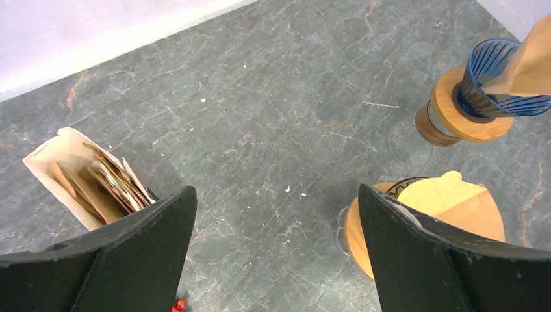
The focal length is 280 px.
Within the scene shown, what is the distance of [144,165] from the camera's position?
0.419 m

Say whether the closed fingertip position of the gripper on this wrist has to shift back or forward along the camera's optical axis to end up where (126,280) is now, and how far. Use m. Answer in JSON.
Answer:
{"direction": "back", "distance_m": 0.069}

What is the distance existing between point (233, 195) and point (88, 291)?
0.354 metres

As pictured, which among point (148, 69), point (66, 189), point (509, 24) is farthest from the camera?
point (509, 24)

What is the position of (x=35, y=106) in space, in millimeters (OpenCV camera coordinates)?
(-381, -79, 433)

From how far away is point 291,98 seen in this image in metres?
0.484

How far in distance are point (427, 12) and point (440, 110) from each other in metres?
0.383

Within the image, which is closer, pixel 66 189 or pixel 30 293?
pixel 30 293

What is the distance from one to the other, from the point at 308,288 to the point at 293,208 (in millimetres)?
111

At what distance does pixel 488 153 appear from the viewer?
19.16 inches

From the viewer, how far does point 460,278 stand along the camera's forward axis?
0.065 metres

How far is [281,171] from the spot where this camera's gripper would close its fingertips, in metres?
0.287

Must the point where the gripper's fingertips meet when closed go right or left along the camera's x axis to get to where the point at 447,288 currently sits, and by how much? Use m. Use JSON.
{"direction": "right", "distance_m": 0.044}

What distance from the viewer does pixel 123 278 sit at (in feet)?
0.260

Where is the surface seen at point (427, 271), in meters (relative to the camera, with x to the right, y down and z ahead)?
(0.042, 0.033, 0.079)

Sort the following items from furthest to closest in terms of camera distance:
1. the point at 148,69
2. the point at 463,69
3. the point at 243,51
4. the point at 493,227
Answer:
the point at 243,51
the point at 148,69
the point at 463,69
the point at 493,227

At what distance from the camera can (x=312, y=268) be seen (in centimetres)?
39.3

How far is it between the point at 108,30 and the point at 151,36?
6.7cm

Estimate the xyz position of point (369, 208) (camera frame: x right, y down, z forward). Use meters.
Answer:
(0.041, 0.024, 0.130)

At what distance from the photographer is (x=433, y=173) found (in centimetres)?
46.2

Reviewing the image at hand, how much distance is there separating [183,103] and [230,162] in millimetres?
130

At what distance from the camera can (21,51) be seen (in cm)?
41.8

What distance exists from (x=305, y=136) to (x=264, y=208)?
0.448 feet

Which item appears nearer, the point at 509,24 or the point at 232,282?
the point at 232,282

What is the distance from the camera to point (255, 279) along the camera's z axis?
380 millimetres

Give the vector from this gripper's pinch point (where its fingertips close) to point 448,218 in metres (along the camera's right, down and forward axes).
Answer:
(0.162, 0.040, 0.115)

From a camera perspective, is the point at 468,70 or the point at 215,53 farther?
the point at 215,53
